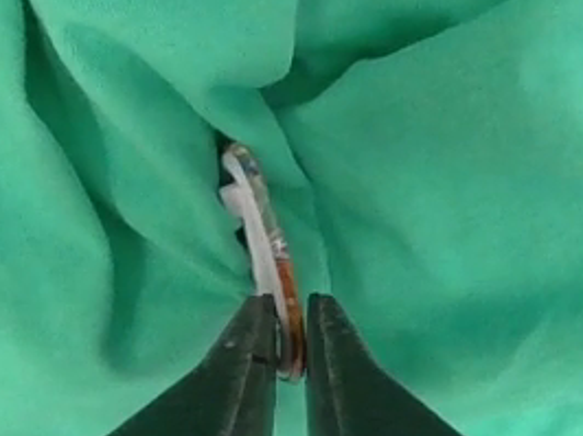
Seen from the camera, the surface at 147,196 lies at a depth of 16.3 centimeters.
From where the picture was taken, the surface at 193,233 is about 16.3 centimeters away.
Along the camera's viewing axis, the surface at 207,266 is 16.5 centimeters out.
